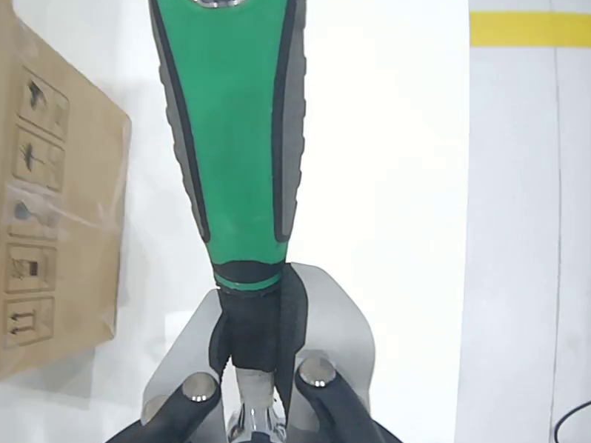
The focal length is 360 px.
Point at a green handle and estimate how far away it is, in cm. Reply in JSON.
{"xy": [232, 54], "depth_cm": 6.0}
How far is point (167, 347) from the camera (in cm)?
38.7
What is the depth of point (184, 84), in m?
0.06
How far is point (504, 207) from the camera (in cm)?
91.7
